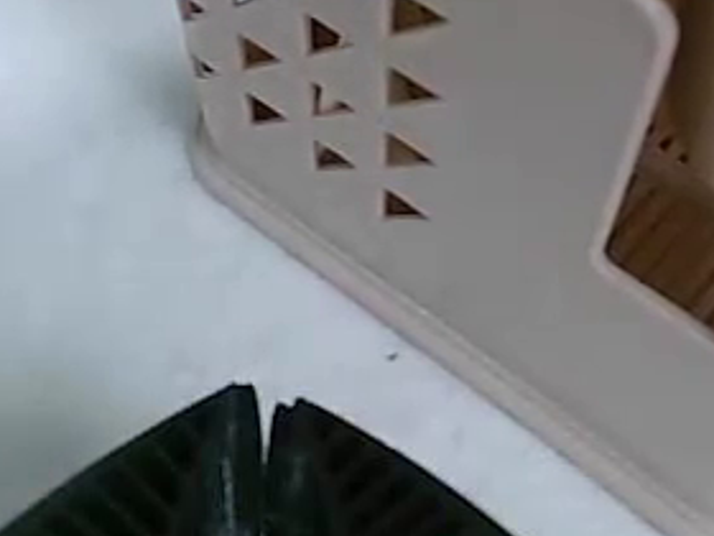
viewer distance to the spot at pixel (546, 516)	20.5 cm
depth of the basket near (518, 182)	16.4 cm
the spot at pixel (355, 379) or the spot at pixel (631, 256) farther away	The spot at pixel (355, 379)
